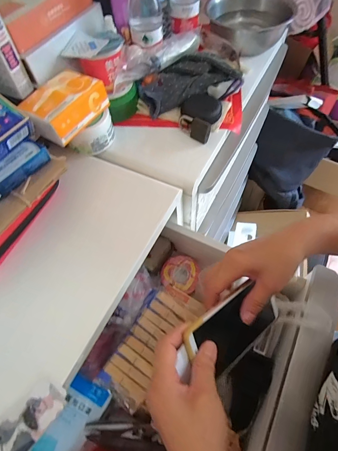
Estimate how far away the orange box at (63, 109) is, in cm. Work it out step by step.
Edges: (39, 135), (99, 80)
Real size ≈ 13.4 cm
Size in pixels = √((99 − 39)² + (135 − 80)²) = 81 px
Focal length ≈ 270 px
Depth = focal length × real size ÷ size in pixels = 270 × 13.4 ÷ 81 = 44.7 cm
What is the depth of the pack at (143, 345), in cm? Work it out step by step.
Edges: (184, 294), (117, 401)
Real size ≈ 18.9 cm
Size in pixels = √((184 − 117)² + (401 − 294)²) = 126 px
Depth = focal length × real size ÷ size in pixels = 270 × 18.9 ÷ 126 = 40.5 cm
